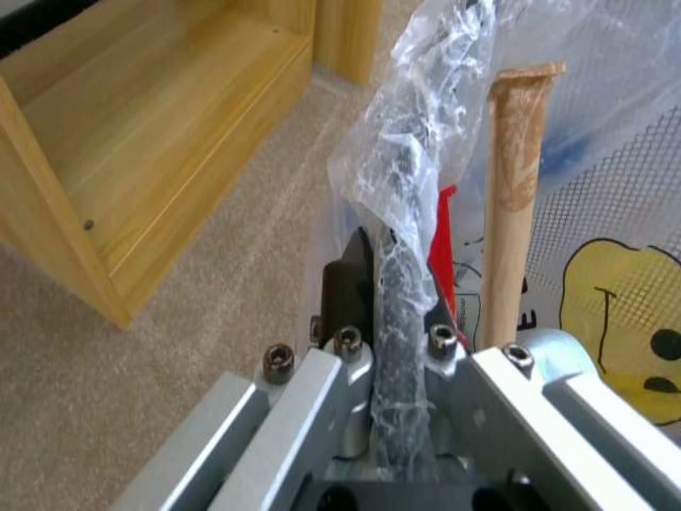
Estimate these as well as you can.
The distance from the camera to the spot at (157, 150) exceeds that to the spot at (430, 414) by forty-four centimetres.
Looking through the camera, the wooden stick near (512, 206) is about fifteen centimetres away.
Along the camera's viewing axis, the spot at (569, 137) is nineteen centimetres out.
Relative to the camera, the spot at (663, 113) sits at a depth of sixteen centimetres.
Taking depth into account, the spot at (157, 150) and the wooden stick near (512, 206) are fifty-four centimetres apart.
Out of the spot at (115, 64) and the spot at (172, 392), closest to the camera is the spot at (172, 392).
By my estimate, the spot at (81, 48) is sixty-one centimetres from the camera.
